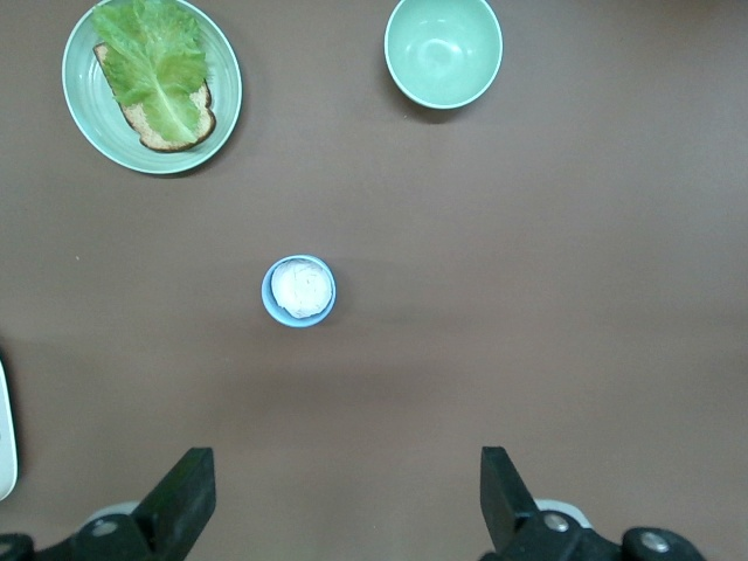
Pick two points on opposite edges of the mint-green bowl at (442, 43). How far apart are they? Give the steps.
Real size ~ 13.2 cm
Edge pixels: (386, 54), (501, 54)
Size in pixels = 501 - 386 = 115 px
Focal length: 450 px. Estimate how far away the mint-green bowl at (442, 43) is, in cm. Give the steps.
Depth = focal length * real size / size in pixels = 450 * 13.2 / 115 = 51.7 cm
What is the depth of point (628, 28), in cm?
56.6
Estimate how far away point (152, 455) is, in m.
0.610
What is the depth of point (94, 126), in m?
0.524
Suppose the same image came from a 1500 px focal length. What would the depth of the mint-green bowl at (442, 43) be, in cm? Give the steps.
Depth = focal length * real size / size in pixels = 1500 * 13.2 / 115 = 172.2 cm
